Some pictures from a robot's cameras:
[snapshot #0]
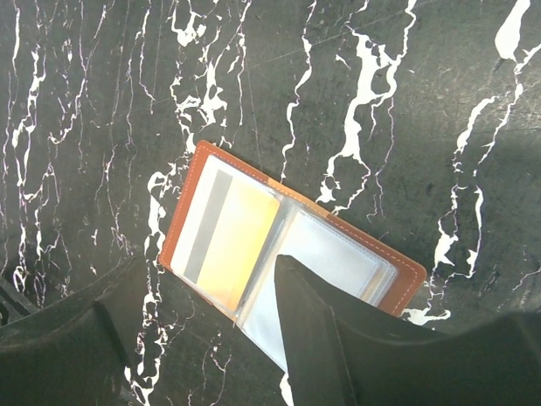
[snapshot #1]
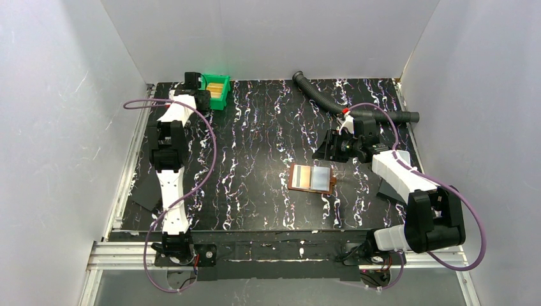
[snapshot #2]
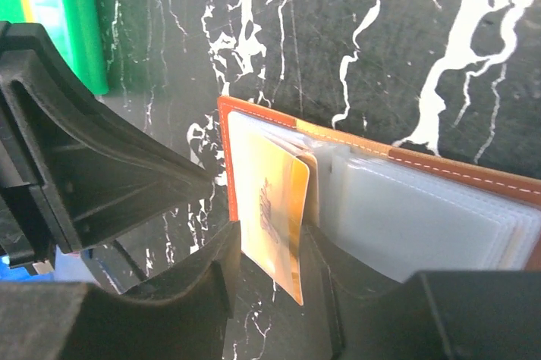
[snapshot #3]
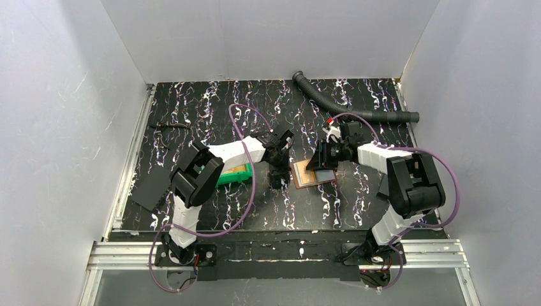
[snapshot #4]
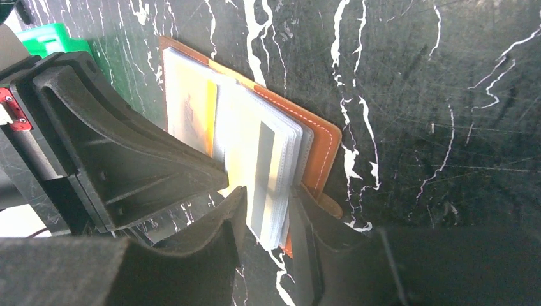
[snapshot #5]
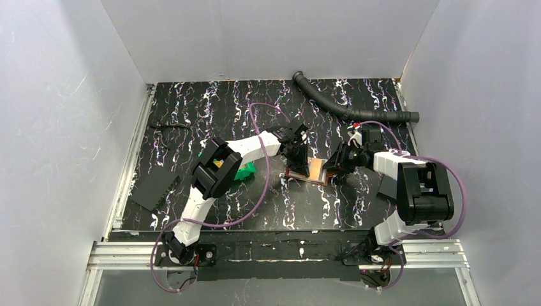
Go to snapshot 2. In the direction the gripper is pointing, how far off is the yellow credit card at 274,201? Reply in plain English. The gripper's remaining advance to be level with the yellow credit card at 274,201 is 1.1 cm.
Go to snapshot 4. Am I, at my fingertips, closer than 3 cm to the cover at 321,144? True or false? False
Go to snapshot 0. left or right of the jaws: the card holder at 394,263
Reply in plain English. Aligning the TCP with the card holder at 394,263 requires a shift to the right.
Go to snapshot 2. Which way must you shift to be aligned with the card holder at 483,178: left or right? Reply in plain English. With the gripper as reference, the card holder at 483,178 sits to the right.
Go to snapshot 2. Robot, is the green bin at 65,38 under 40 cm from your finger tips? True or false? True
